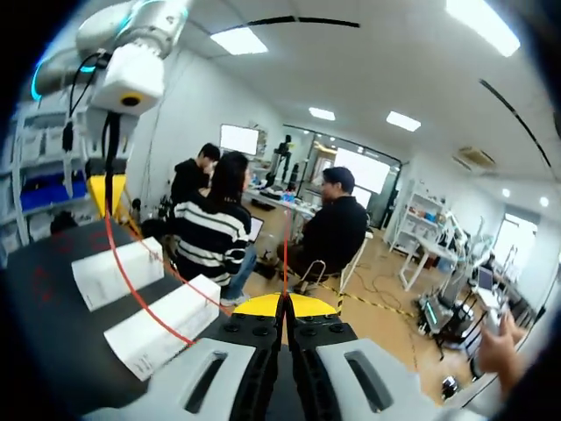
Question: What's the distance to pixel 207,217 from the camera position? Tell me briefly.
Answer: From where the picture was taken, pixel 207,217 is about 2.6 ft away.

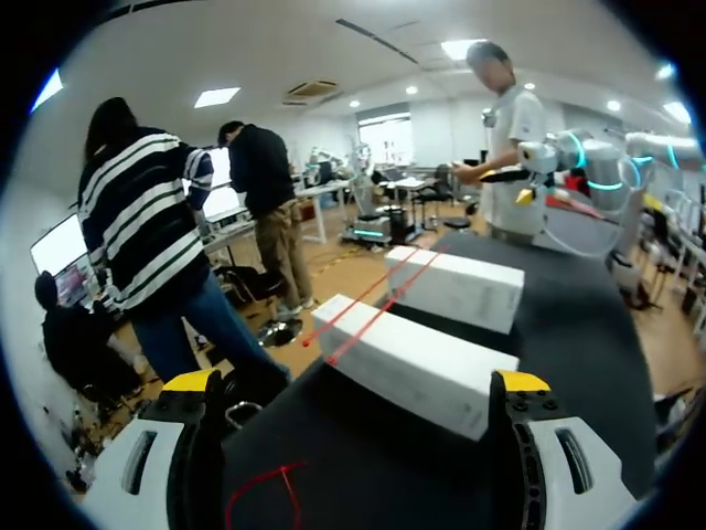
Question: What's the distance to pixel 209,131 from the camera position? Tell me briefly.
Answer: From where the picture was taken, pixel 209,131 is about 11.4 ft away.

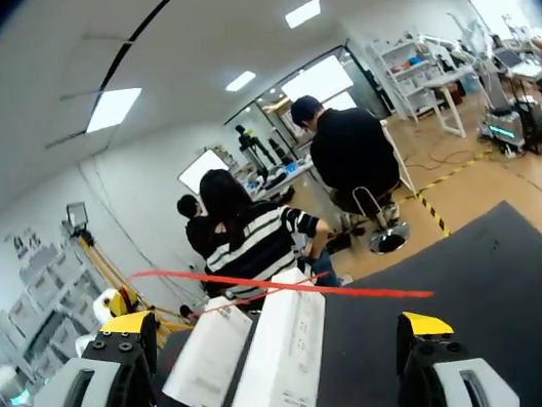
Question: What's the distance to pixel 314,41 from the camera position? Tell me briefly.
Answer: From where the picture was taken, pixel 314,41 is about 12.2 ft away.

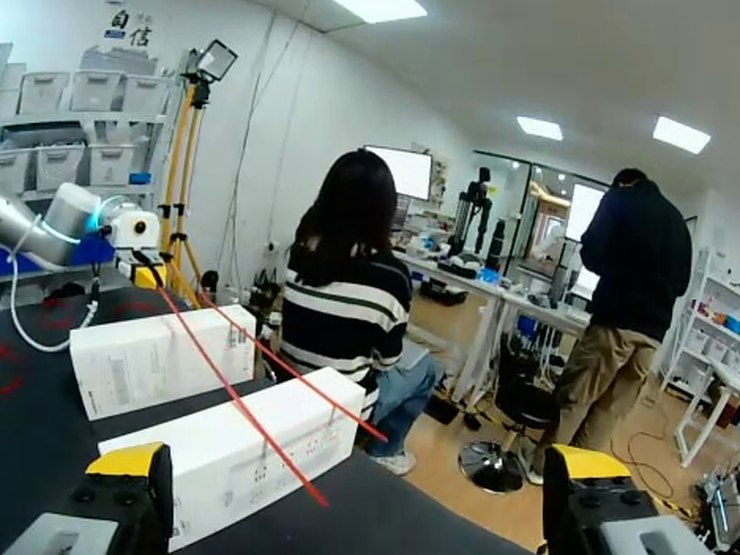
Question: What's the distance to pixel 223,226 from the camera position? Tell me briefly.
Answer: From where the picture was taken, pixel 223,226 is about 8.4 ft away.

